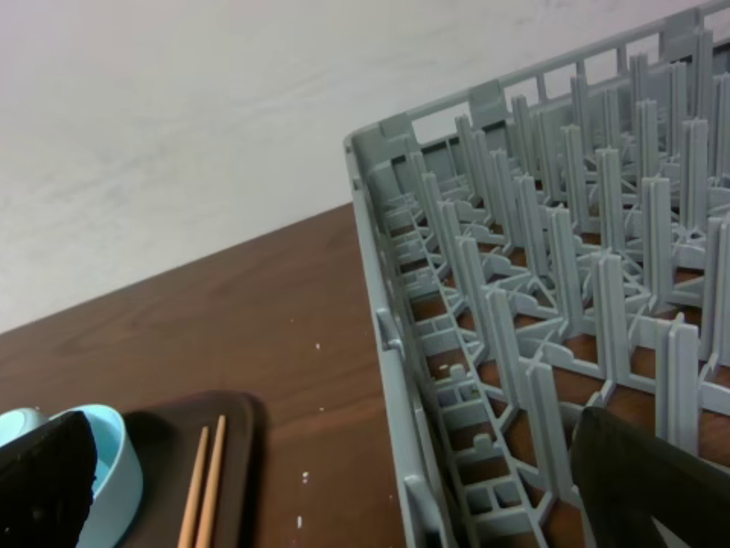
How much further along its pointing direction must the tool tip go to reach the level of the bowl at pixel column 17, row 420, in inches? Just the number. 6.2
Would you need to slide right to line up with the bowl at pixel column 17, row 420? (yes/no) No
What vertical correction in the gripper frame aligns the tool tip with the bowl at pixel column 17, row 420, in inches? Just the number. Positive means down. 5.2
